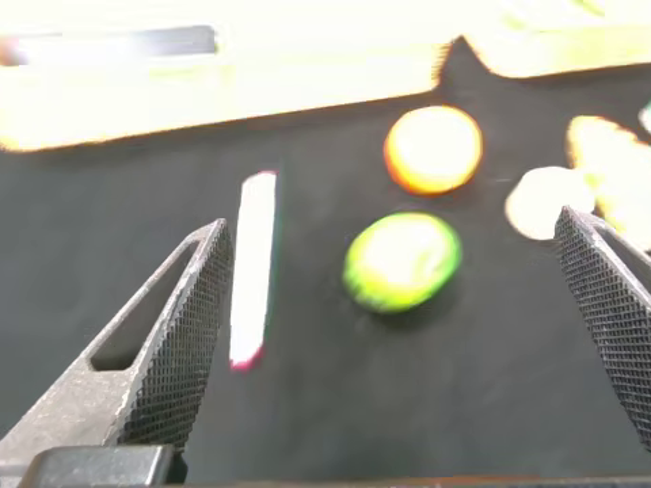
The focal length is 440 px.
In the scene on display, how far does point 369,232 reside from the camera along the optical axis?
29.8cm

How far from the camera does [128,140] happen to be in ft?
1.230

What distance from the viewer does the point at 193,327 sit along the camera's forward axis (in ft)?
0.324

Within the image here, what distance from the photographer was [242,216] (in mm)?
349

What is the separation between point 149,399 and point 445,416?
24.7cm

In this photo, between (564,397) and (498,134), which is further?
(498,134)

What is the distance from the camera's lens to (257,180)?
14.51 inches

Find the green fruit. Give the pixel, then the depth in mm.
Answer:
(402, 262), 284 mm

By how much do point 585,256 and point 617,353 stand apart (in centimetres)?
2.4

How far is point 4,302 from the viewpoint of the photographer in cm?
29.6

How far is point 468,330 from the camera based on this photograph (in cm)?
31.9

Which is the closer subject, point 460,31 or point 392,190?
point 392,190

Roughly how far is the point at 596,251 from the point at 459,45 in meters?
0.483

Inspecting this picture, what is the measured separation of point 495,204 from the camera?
38.9cm

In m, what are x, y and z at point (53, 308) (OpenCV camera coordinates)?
(-0.176, 0.042, 0.298)

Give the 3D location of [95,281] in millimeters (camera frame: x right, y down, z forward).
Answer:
(-156, 25, 310)

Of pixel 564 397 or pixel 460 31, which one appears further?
pixel 460 31

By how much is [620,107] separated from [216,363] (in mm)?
532
